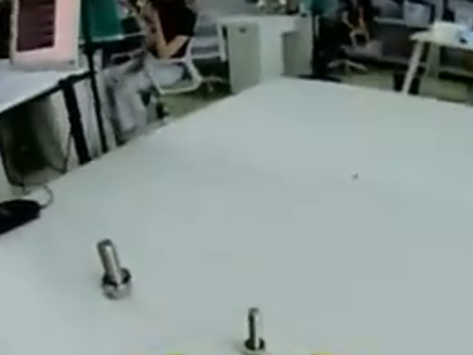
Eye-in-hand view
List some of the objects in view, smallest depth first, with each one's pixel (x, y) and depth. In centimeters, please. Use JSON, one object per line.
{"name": "metal bolt", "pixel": [115, 279], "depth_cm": 40.8}
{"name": "white storage bin", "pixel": [413, 11], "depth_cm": 427.7}

